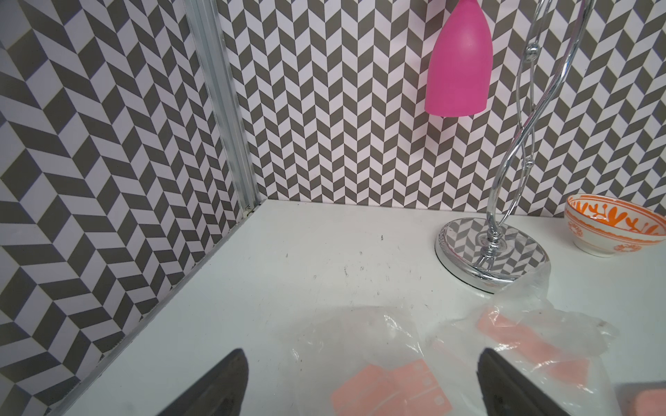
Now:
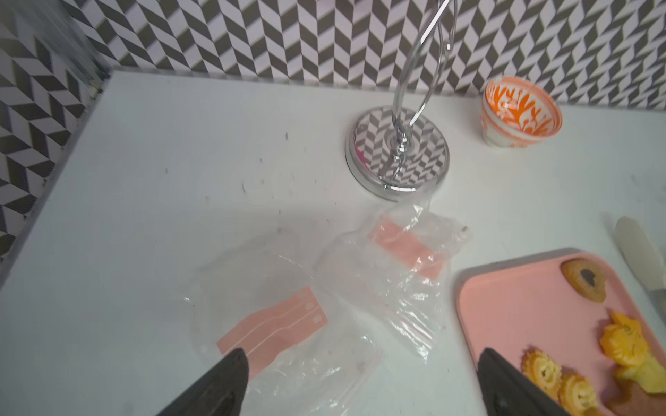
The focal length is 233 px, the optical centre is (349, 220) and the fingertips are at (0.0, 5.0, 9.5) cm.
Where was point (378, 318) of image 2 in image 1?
out of view
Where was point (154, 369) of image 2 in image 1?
out of view
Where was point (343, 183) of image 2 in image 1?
[437, 275]
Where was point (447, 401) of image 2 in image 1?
out of view
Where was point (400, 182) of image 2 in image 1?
[494, 273]
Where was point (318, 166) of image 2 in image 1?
[410, 260]
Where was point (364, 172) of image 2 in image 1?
[459, 264]
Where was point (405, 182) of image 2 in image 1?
[499, 274]
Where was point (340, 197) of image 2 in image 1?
[436, 286]
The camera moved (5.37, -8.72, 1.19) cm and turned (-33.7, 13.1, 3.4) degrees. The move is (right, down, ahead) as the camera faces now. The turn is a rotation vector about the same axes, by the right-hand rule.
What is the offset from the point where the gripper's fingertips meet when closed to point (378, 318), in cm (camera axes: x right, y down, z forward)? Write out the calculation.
Match in image 1: out of view, so can't triangulate
Estimated depth ~ 25.0 cm
Right of the camera ~ 3.1 cm
Down from the camera ~ 9.9 cm
Offset = (right, down, depth) - fingertips = (3.1, 9.9, 25.0) - (0.0, 5.0, 9.5) = (3.1, 4.9, 15.5) cm
Between the fingers? no
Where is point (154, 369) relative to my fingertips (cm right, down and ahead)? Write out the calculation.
Match in image 1: out of view, so can't triangulate
Estimated depth ~ 21.3 cm
Right of the camera ~ -18.0 cm
Down from the camera ~ 12.8 cm
Offset = (right, down, depth) - fingertips = (-18.0, 12.8, 21.3) - (0.0, 5.0, 9.5) = (-18.0, 7.8, 11.8) cm
Between the fingers? no
